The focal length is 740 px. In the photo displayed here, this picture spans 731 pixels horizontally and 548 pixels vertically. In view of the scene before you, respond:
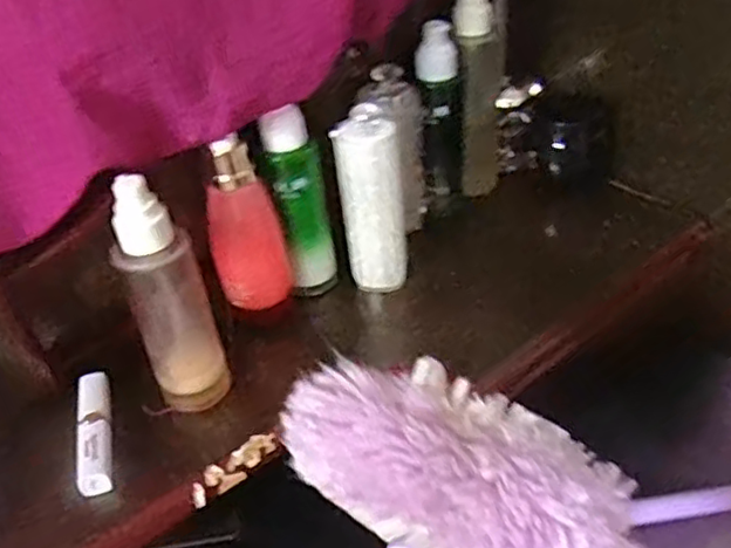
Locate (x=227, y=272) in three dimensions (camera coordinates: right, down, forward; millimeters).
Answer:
(-93, -1, 507)

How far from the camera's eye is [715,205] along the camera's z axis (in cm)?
58.1

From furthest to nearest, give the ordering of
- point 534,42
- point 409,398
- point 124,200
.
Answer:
point 534,42 > point 124,200 > point 409,398

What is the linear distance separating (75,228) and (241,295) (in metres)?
0.12

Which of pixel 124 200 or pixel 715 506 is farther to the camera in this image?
pixel 715 506

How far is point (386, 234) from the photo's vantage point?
0.52 meters

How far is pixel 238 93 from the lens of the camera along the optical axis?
41.4cm

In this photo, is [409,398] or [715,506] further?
[715,506]

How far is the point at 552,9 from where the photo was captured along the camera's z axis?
2.042 ft

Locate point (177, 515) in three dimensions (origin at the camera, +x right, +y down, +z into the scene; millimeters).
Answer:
(-109, 140, 431)

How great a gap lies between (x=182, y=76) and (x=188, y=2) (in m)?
0.04

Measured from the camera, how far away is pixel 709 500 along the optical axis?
0.50m

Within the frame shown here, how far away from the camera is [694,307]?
630 millimetres

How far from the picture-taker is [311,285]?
21.73 inches

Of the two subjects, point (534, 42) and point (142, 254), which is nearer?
point (142, 254)

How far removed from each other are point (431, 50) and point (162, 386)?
1.002 ft

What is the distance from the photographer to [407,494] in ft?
0.93

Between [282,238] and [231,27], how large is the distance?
16.2 cm

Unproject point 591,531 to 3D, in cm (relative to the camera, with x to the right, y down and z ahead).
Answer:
(9.8, 11.1, 31.6)

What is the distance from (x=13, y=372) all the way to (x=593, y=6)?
1.643ft

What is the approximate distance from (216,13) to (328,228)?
197mm

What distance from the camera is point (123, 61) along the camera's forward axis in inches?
14.66

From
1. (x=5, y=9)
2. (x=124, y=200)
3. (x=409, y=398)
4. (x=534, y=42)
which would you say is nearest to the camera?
(x=409, y=398)
